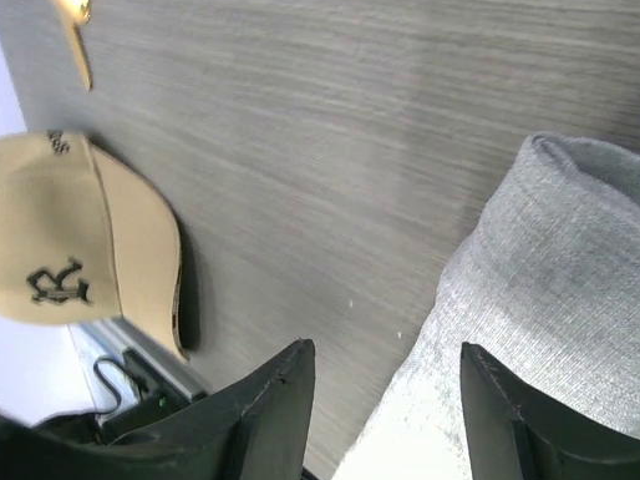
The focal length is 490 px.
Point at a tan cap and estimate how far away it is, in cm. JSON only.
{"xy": [69, 244], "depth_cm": 37.5}
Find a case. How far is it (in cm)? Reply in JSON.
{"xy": [579, 319], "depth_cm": 15.1}
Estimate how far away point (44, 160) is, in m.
0.38
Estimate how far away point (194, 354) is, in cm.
43.9
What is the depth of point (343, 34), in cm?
20.4
